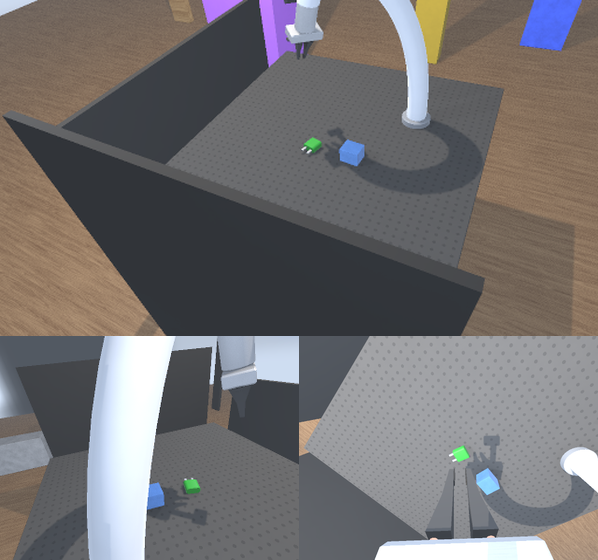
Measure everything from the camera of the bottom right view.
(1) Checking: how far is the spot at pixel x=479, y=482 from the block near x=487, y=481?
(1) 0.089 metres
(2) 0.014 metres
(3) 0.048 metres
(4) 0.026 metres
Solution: 4
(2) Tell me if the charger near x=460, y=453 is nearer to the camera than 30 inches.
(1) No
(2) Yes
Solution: 2
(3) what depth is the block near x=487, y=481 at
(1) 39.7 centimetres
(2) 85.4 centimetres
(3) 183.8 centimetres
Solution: 1
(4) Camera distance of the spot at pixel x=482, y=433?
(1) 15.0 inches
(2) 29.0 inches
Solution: 1
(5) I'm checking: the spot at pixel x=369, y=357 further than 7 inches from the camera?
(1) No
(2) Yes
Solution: 2
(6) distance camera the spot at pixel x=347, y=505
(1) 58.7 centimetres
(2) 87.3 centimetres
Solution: 1
